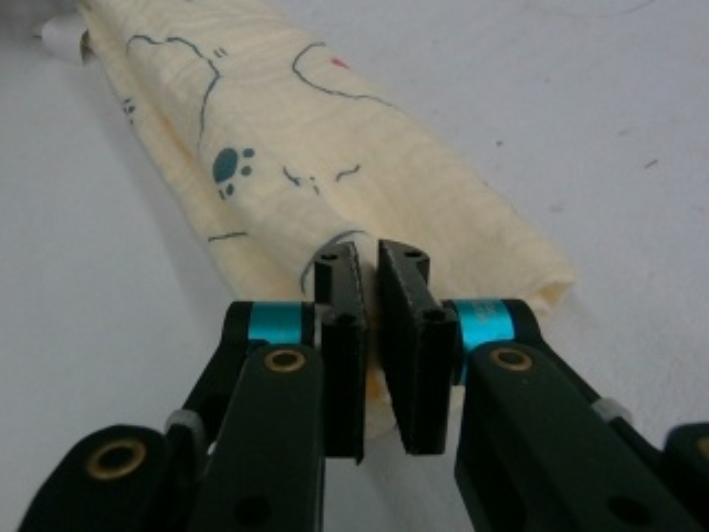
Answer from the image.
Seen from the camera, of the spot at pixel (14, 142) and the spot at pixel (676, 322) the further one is the spot at pixel (14, 142).
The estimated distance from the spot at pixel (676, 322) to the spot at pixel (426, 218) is 7 cm.
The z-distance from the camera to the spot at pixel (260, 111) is 16 cm.
